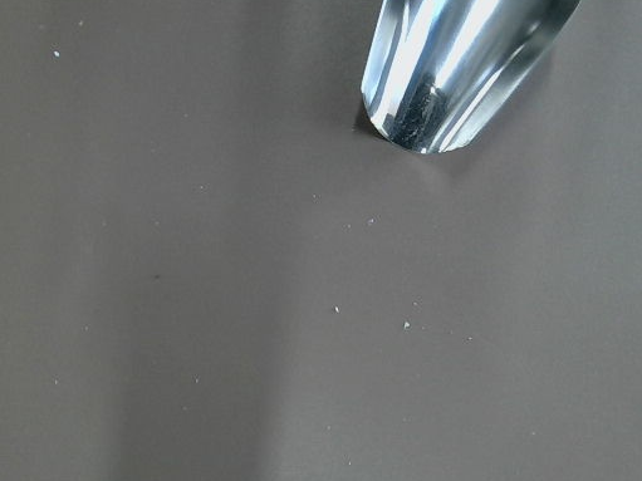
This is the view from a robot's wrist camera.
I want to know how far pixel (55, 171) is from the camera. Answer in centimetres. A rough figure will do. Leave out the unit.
34
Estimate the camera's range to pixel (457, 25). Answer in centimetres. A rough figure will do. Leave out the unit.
32
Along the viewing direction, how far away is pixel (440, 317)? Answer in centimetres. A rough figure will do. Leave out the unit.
33
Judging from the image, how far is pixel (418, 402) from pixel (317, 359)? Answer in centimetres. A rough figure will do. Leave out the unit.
6
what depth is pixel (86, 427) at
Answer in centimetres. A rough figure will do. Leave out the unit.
33
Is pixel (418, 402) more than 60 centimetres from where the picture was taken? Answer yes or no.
no
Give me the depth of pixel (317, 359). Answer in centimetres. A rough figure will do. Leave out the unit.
33
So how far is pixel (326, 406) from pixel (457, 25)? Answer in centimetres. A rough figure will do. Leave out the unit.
22
